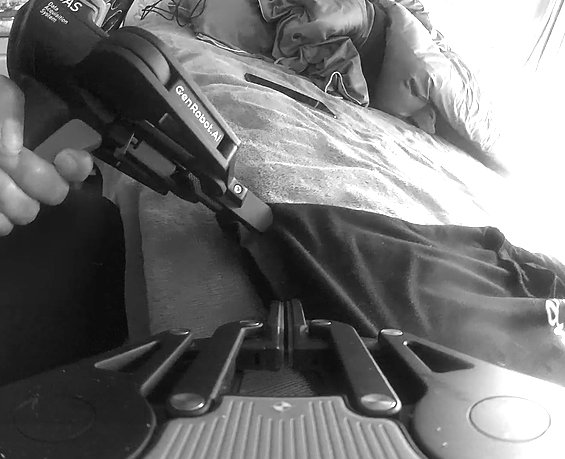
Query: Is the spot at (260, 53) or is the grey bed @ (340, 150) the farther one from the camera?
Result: The spot at (260, 53).
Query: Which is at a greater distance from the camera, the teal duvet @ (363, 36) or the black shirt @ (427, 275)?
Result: The teal duvet.
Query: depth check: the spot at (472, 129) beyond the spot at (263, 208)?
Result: Yes.
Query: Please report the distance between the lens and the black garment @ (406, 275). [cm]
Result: 20.3cm.
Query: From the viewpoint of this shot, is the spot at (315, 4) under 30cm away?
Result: No.
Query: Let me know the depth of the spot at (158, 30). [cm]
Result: 57.0cm.
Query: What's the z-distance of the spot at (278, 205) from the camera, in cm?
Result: 21.8cm.
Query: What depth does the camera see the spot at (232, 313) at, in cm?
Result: 16.4cm.
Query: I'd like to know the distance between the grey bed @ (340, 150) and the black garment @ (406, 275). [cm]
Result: 19.6cm.
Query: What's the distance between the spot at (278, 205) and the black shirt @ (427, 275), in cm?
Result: 11.7cm.
